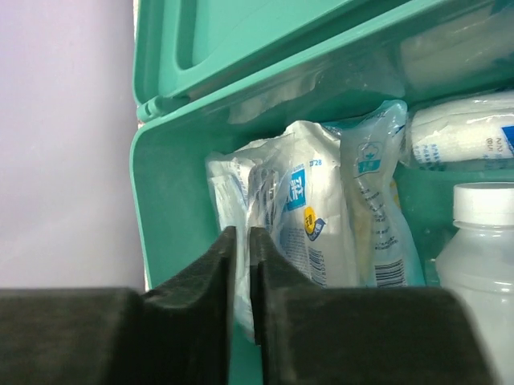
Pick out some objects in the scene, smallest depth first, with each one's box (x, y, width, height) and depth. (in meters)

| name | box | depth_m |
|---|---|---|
| green plastic box | [131, 0, 383, 385] | 0.122 |
| wrapped white bandage roll | [410, 91, 104, 73] | 0.134 |
| white plastic bottle | [436, 183, 78, 201] | 0.135 |
| white plastic packet | [280, 121, 79, 166] | 0.146 |
| white plastic packet | [206, 136, 88, 202] | 0.152 |
| light blue plastic packet | [322, 100, 103, 187] | 0.166 |

